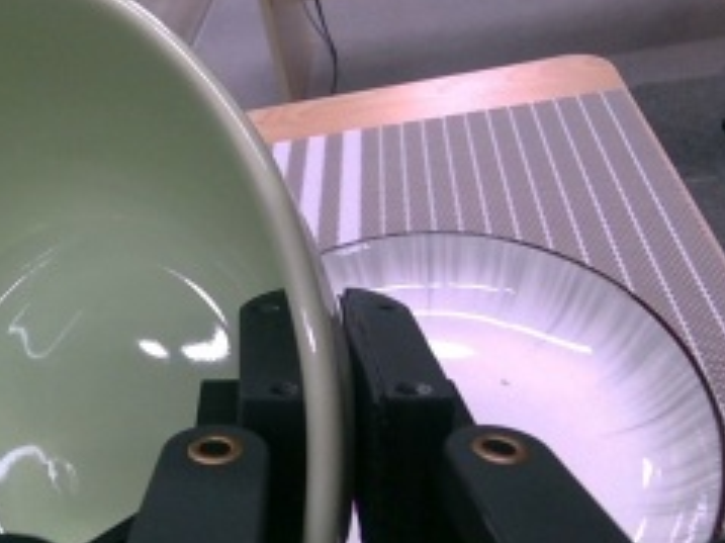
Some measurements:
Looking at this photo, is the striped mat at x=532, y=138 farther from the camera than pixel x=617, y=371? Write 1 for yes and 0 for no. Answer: 1
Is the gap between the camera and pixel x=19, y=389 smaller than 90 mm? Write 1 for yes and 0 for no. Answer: 0
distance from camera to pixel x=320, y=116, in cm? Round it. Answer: 45 cm, roughly.
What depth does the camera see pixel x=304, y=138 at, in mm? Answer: Pixel x=304, y=138 sits about 429 mm away.
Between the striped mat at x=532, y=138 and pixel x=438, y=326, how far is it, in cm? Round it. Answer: They're about 16 cm apart.
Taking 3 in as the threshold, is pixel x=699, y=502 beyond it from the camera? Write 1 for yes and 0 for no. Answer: 1
